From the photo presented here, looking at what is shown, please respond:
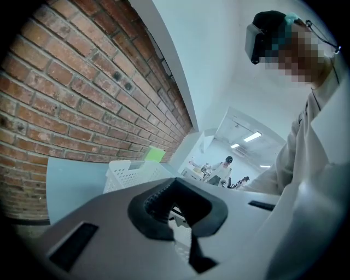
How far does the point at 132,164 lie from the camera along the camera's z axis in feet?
0.865

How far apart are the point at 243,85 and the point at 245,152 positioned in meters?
5.048

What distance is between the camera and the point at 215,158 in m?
5.269

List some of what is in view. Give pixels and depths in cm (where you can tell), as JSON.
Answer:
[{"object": "brick wall", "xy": [65, 87]}, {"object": "basket", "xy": [129, 174], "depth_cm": 27.3}]

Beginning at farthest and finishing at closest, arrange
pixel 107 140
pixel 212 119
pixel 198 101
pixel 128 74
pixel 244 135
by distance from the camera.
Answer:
pixel 244 135
pixel 212 119
pixel 198 101
pixel 107 140
pixel 128 74

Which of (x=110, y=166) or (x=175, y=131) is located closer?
(x=110, y=166)

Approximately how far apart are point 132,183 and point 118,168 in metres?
0.152

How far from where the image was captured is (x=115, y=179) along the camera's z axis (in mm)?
155

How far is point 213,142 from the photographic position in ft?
18.275

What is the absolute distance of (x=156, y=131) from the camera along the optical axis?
66.8 centimetres

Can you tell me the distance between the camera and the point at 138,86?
0.360 meters

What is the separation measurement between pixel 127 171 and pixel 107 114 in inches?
10.81

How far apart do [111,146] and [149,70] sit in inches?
18.35

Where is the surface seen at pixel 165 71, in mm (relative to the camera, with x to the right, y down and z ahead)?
(-59, -401, 420)

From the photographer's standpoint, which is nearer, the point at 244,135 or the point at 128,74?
the point at 128,74

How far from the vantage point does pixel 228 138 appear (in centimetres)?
472.9

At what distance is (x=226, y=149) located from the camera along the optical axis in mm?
5207

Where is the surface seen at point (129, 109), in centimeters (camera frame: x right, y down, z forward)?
(-24.0, -15.2, 39.5)
